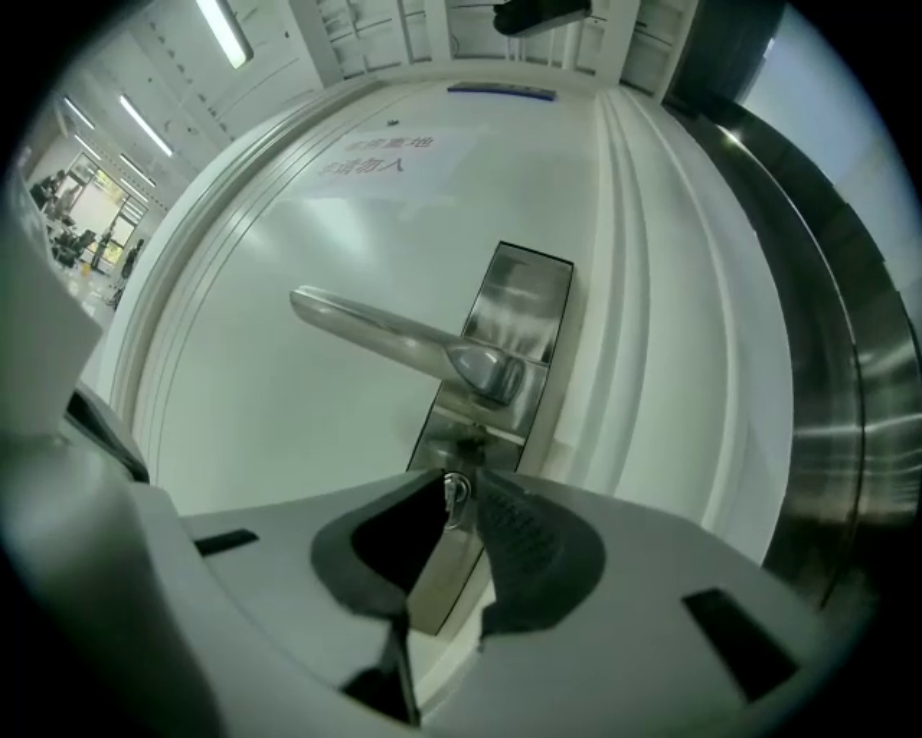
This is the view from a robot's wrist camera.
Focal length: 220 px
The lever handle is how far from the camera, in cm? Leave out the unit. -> 9.4
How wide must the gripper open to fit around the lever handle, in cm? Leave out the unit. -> 2.1
